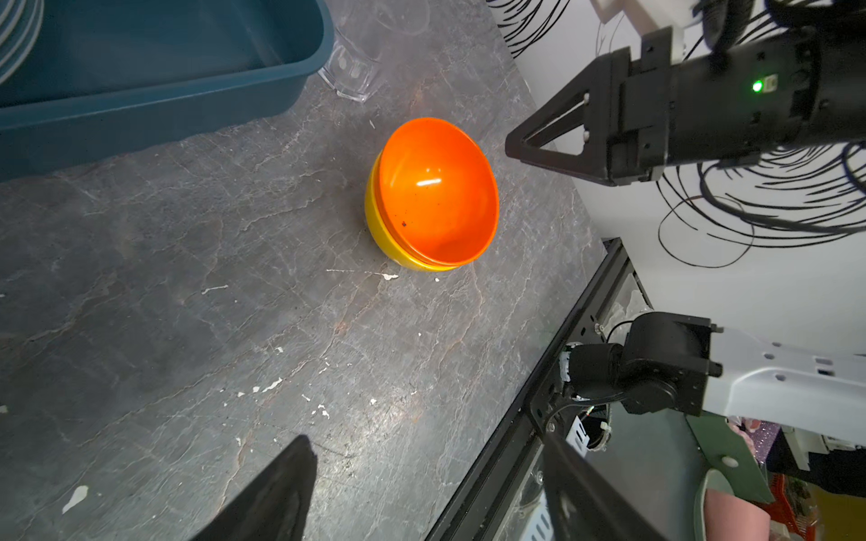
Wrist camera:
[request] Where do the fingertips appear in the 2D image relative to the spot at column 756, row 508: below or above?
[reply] Above.
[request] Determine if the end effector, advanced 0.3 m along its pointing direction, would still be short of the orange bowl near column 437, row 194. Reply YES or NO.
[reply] NO.
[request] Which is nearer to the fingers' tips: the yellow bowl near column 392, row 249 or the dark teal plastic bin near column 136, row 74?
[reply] The yellow bowl.
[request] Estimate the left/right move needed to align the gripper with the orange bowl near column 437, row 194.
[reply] 0.010 m to the right.
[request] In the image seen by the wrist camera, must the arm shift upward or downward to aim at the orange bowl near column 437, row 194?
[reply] Up.
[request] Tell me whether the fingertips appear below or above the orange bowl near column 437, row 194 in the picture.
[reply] Below.
